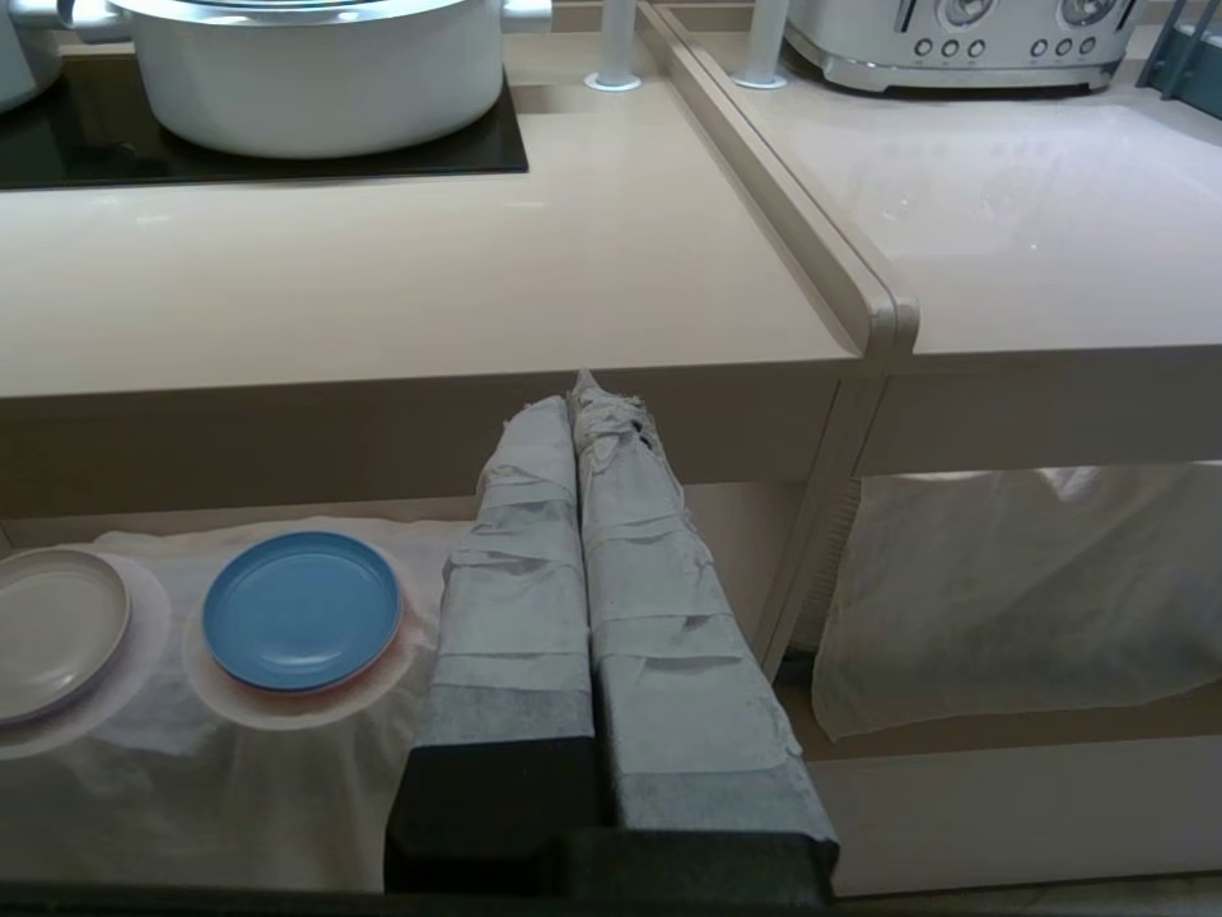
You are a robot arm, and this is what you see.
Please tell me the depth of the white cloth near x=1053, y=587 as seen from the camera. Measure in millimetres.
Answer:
about 806 millimetres
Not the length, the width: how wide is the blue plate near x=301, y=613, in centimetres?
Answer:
about 19.3 centimetres
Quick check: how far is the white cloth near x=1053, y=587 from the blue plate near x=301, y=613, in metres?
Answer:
about 0.757 metres
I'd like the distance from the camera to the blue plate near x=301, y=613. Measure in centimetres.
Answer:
about 84.5 centimetres
